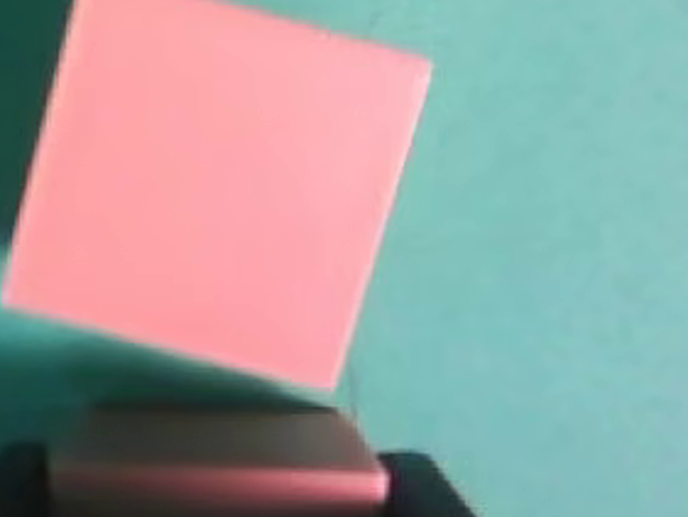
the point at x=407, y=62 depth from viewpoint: 3.9 inches.
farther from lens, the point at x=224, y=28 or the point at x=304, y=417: The point at x=304, y=417.
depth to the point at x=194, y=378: 5.1 inches.
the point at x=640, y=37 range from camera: 5.2 inches.
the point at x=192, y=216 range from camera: 3.9 inches.
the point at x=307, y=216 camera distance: 3.9 inches.
